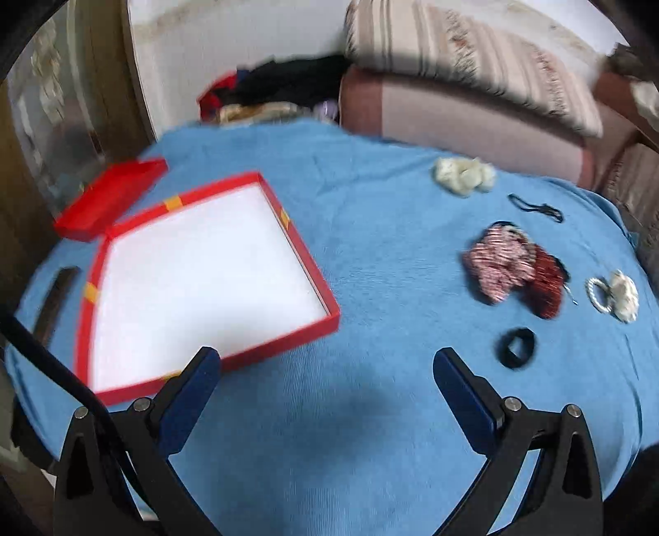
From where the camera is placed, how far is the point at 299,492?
0.13 meters

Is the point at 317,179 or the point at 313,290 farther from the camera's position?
the point at 317,179

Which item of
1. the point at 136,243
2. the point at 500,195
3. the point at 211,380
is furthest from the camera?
the point at 500,195

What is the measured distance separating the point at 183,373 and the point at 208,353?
0.64 inches

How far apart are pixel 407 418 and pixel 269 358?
11.9 cm

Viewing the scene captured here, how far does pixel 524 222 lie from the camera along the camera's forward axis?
0.31 meters

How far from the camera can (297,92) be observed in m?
0.54

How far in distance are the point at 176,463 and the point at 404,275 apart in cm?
27.5

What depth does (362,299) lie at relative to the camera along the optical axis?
0.23 m

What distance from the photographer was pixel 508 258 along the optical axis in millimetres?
225

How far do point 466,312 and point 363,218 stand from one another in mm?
166

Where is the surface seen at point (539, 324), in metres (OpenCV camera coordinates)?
(0.236, 0.054, 0.204)

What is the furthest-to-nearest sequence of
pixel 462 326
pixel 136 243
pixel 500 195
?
pixel 500 195
pixel 136 243
pixel 462 326

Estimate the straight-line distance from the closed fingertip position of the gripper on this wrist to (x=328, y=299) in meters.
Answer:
0.09

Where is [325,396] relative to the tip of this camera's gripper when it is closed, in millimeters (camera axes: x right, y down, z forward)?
(-1, 56, 46)

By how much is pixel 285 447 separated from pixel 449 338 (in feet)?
0.54

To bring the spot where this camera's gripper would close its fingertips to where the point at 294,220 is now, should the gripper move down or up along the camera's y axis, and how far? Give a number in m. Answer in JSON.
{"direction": "up", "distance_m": 0.103}

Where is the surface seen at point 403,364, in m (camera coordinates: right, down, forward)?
(0.062, 0.072, 0.191)

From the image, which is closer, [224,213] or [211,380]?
[211,380]

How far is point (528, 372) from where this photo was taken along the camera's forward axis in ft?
0.56

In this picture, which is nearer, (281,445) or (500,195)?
(281,445)

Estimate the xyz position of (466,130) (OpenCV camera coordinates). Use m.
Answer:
(0.327, -0.342, 0.457)

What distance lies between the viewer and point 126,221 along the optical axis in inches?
11.23

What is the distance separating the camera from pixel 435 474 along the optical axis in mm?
130

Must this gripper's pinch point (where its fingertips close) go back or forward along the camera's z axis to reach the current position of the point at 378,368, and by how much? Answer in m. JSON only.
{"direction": "forward", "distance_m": 0.059}

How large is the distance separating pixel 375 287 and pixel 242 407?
6.29 inches

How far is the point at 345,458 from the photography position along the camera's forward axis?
144mm
